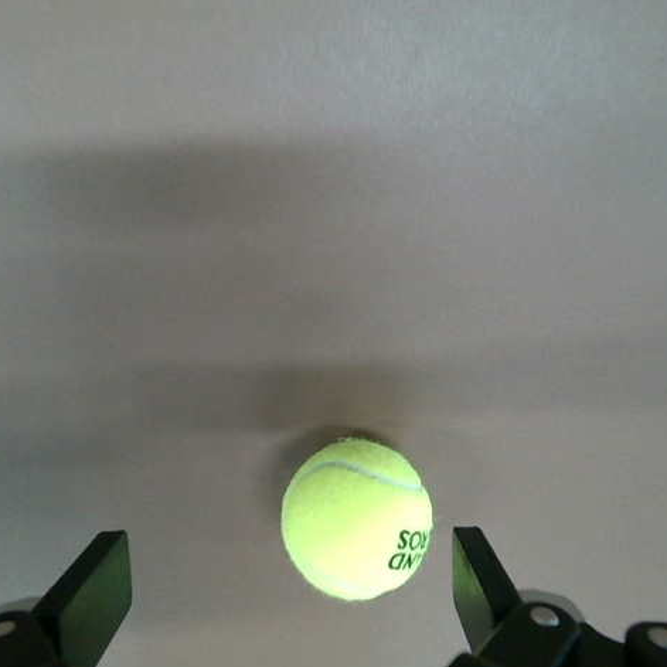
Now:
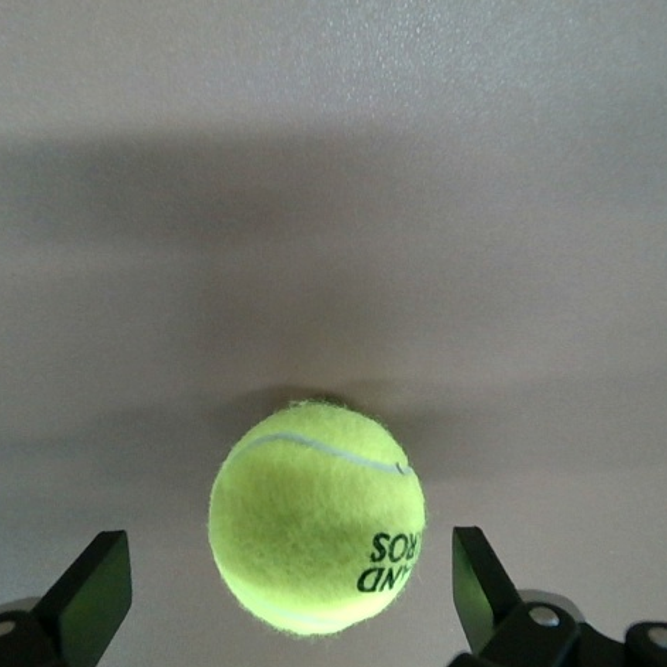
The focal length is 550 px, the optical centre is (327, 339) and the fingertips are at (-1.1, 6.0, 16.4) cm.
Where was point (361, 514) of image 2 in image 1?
[391, 518]
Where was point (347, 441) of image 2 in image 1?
[381, 467]
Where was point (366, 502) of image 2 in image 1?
[394, 509]
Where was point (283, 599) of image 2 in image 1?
[335, 575]
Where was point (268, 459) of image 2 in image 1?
[328, 480]
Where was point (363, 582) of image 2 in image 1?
[391, 563]
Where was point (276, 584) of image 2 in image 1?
[332, 564]
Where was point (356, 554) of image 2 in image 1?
[387, 544]
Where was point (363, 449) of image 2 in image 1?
[392, 473]
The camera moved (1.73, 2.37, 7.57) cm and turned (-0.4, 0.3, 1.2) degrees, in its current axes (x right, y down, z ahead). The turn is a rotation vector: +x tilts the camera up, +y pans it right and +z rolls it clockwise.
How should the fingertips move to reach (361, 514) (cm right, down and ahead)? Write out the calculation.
Match in image 1: (391, 518)
Lens distortion: small
With the camera's turn undone = (391, 518) rotated by (0.4, -0.3, -1.2) degrees = (392, 512)
Parallax in x = 392 - 361 = 31 px
Pixels from centre = 392 - 327 = 65 px
Depth = (focal length * move right - pixels from centre * move ahead) / parallax = (550 * 1.73 - 65 * 7.57) / 31 = (951.5 - 492.05) / 31 = 459.45 / 31 = 14.8 cm
Right of the camera = (x - centre x) * depth / focal length = (361 - 327) * 14.8 / 550 = 0.9 cm
Down from the camera = (y - centre y) * depth / focal length = (514 - 339) * 14.8 / 550 = 4.7 cm
From the fingertips = (right, down, depth) - fingertips = (0.9, 4.7, 14.8) - (-1.1, 6.0, 16.4) = (2.0, -1.3, -1.6) cm
Between the fingers? maybe
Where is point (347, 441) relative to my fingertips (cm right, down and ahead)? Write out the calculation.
Match in image 1: (381, 467)
Lens distortion: small
With the camera's turn undone = (381, 467) rotated by (0.4, -0.3, -1.2) degrees = (381, 462)
Parallax in x = 381 - 347 = 34 px
Pixels from centre = 381 - 327 = 54 px
Depth = (focal length * move right - pixels from centre * move ahead) / parallax = (550 * 1.73 - 54 * 7.57) / 34 = (951.5 - 408.78) / 34 = 542.72 / 34 = 16.0 cm
Right of the camera = (x - centre x) * depth / focal length = (347 - 327) * 16.0 / 550 = 0.6 cm
Down from the camera = (y - centre y) * depth / focal length = (441 - 339) * 16.0 / 550 = 3.0 cm
From the fingertips = (right, down, depth) - fingertips = (0.6, 3.0, 16.0) - (-1.1, 6.0, 16.4) = (1.7, -3.0, -0.4) cm
Between the fingers? no
